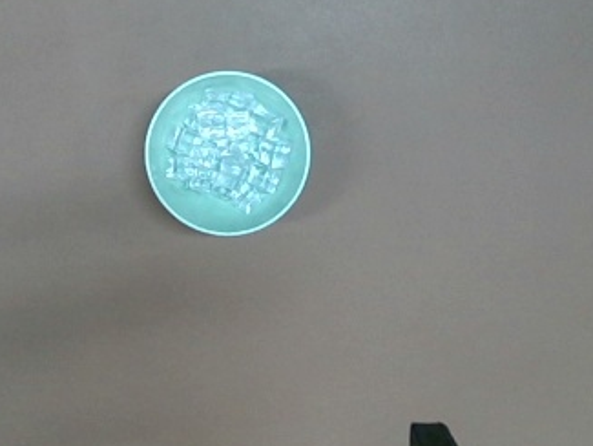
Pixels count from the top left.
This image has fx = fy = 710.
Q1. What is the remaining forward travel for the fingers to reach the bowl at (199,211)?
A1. 43.5 cm along the approach axis.

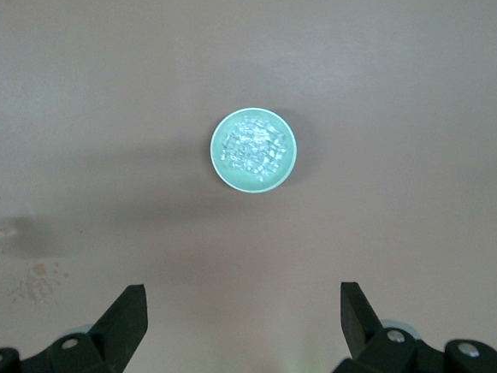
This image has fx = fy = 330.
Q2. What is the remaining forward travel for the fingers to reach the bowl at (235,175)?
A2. 38.6 cm along the approach axis.

